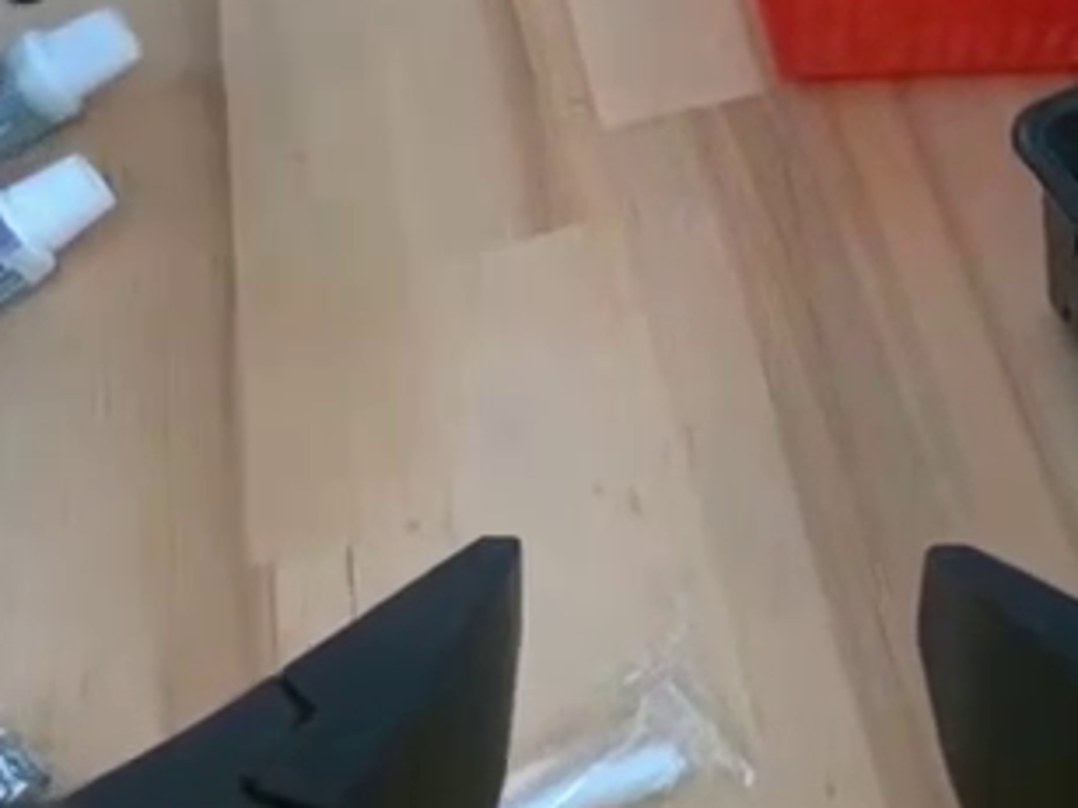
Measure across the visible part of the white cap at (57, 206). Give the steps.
Actual size ≈ 2.3 cm
Edge pixels: (12, 229), (106, 182)
Size in the image = √((106 - 12)² + (229 - 182)²) = 105 px
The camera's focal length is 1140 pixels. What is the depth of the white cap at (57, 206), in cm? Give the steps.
Distance from the camera = focal length · actual size / size in the image = 1140 · 2.3 / 105 = 25.0 cm
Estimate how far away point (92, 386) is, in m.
0.258
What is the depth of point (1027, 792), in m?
0.086
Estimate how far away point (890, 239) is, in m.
0.255
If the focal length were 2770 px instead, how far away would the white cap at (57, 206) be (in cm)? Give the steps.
Distance from the camera = focal length · actual size / size in the image = 2770 · 2.3 / 105 = 60.7 cm
